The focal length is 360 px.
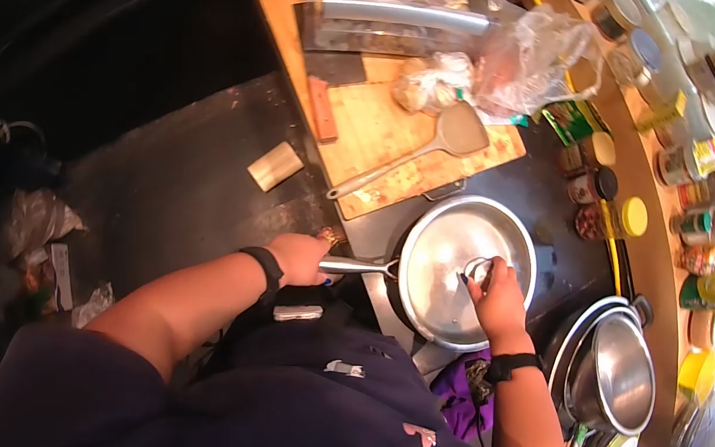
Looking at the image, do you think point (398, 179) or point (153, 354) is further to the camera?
point (398, 179)

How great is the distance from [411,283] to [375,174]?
0.22 m

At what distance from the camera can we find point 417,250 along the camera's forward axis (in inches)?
26.84

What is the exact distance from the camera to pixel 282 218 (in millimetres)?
1318

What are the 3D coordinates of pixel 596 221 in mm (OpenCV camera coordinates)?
(506, -3, 641)

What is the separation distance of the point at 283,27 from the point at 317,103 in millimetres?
189

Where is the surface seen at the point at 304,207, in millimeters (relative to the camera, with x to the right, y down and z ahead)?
(-196, -60, 1343)

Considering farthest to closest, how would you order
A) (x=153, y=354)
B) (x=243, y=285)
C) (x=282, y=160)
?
(x=282, y=160), (x=243, y=285), (x=153, y=354)

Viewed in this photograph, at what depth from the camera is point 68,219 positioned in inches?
45.20

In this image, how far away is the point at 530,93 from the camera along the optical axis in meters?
0.58

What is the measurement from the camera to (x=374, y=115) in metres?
0.64

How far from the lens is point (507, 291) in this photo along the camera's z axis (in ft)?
1.60

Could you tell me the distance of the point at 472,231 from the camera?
0.65m

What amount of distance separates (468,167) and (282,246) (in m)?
0.39

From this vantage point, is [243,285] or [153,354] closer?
[153,354]

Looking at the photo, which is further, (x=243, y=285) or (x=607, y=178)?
(x=607, y=178)

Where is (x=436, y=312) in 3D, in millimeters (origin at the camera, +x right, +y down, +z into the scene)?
(147, 162, 640)

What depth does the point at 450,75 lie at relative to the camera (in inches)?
22.13

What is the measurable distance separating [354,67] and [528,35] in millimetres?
331

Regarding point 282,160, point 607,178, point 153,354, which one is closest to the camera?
point 153,354

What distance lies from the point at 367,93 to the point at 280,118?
78.6 cm

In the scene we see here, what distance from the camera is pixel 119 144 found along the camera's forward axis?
1.25 metres

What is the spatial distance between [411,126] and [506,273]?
1.016 ft
